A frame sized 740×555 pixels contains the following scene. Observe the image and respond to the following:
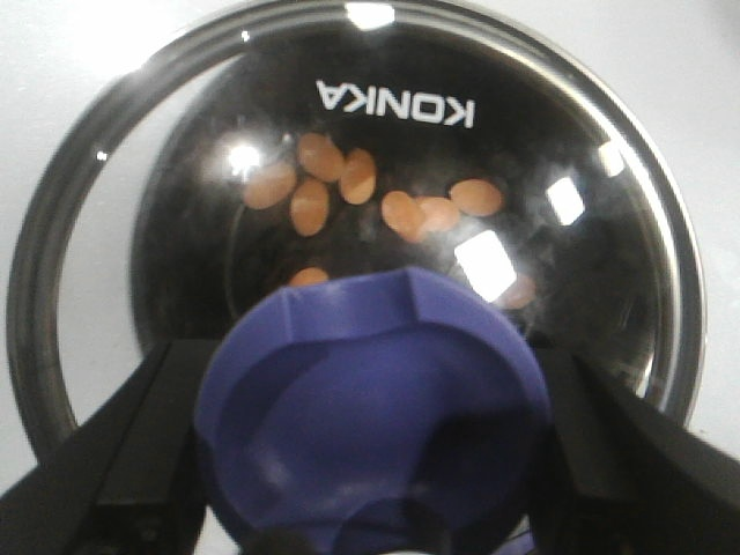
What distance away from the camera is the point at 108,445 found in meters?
0.078

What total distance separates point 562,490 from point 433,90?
7.54 inches

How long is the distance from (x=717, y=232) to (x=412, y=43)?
164mm

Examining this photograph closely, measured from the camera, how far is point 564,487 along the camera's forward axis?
0.265 feet

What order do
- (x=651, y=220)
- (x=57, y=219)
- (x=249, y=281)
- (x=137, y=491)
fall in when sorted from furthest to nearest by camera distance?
(x=249, y=281) > (x=651, y=220) > (x=57, y=219) > (x=137, y=491)

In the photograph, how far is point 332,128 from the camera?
0.840 ft

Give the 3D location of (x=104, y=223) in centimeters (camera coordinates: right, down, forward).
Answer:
(-12.3, -1.3, 26.4)

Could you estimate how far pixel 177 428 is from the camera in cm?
8.4

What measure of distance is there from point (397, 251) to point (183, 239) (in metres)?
0.095

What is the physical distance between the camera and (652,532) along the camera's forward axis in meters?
0.074

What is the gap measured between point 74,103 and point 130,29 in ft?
0.141

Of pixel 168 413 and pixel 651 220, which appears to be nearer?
pixel 168 413

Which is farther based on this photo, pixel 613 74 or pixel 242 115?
pixel 613 74

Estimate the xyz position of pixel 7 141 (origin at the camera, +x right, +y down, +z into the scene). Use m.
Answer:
(-0.169, -0.051, 0.266)

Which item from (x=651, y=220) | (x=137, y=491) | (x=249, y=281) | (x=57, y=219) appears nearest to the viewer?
(x=137, y=491)

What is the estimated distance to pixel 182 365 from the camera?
0.318 feet

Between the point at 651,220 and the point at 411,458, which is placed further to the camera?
the point at 651,220

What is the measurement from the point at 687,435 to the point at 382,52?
0.639 feet

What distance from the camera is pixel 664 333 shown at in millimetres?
232

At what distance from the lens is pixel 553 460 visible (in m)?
0.086

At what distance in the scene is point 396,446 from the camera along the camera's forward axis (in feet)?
0.281

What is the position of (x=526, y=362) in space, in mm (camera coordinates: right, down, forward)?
(23, 17, 85)

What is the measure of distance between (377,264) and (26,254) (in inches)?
5.50
